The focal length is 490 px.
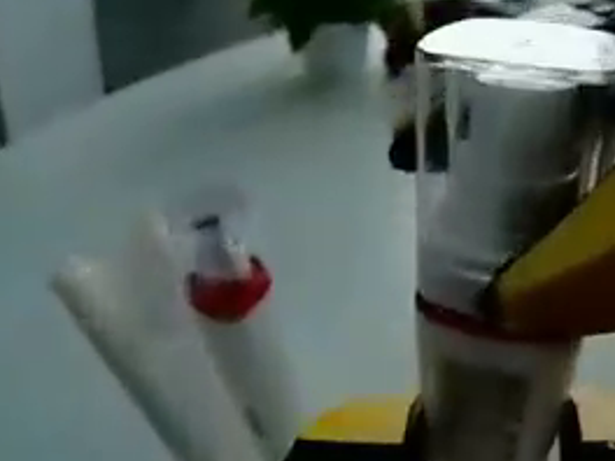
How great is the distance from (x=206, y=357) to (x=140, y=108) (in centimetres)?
87.7

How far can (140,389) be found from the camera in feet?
0.654

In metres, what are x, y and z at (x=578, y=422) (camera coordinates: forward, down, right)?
(0.083, 0.040, 0.051)

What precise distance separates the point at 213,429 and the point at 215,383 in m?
0.024

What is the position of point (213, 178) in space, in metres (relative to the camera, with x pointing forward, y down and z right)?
(0.653, -0.066, -0.128)

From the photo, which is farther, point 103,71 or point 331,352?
point 103,71

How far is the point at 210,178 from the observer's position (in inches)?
25.76

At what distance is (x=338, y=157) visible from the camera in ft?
2.168

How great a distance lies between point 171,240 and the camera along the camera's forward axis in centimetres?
21.2

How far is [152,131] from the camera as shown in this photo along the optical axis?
0.851 m

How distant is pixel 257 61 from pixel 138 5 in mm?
2212

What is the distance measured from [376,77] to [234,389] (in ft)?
2.743

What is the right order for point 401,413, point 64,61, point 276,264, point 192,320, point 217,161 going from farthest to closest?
point 64,61, point 217,161, point 276,264, point 192,320, point 401,413

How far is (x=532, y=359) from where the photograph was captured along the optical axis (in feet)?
0.232

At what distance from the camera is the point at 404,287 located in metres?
0.414

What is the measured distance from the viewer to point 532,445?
86 millimetres

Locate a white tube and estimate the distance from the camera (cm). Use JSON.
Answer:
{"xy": [143, 366], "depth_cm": 19.7}

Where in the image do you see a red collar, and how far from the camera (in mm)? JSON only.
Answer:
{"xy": [229, 294], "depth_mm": 233}
